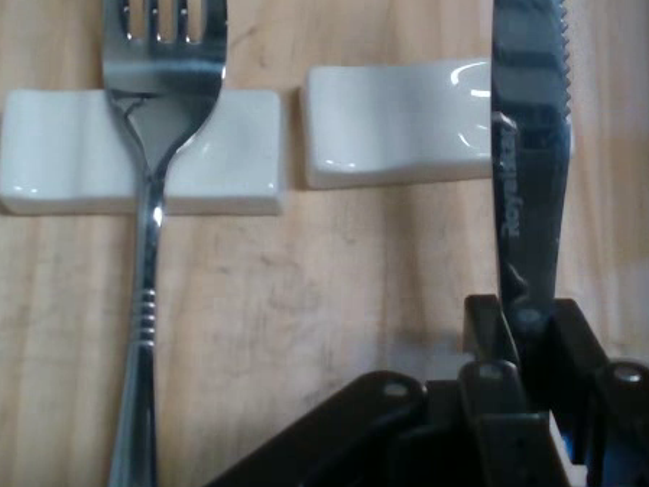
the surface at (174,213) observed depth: 25 cm.
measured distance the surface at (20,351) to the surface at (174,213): 5 cm.
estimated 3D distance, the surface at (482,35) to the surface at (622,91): 5 cm.
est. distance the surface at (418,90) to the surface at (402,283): 6 cm.
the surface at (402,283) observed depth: 25 cm.
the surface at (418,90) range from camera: 24 cm.
